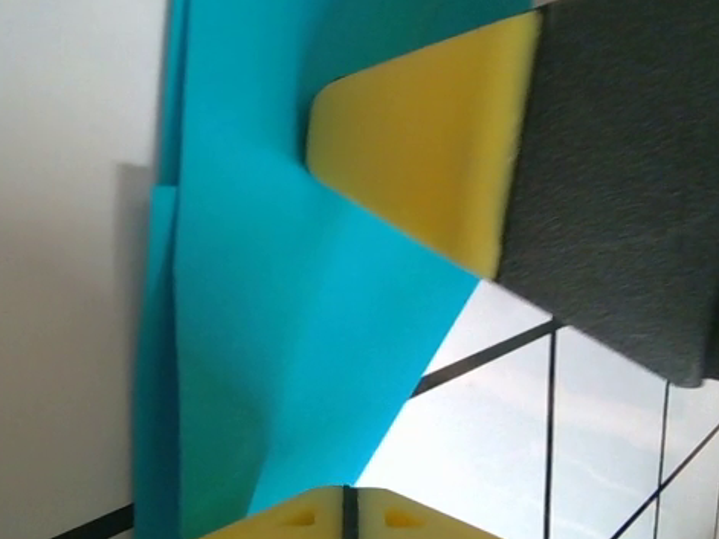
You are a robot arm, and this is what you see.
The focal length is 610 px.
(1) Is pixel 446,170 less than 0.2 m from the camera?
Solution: Yes
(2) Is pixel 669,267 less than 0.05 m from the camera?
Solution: No
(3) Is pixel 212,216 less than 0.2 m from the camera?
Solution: Yes
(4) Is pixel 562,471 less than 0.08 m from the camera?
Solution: No
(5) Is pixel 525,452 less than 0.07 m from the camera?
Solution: No
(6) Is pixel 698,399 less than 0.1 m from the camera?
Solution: No
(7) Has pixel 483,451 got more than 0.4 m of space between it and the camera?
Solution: No
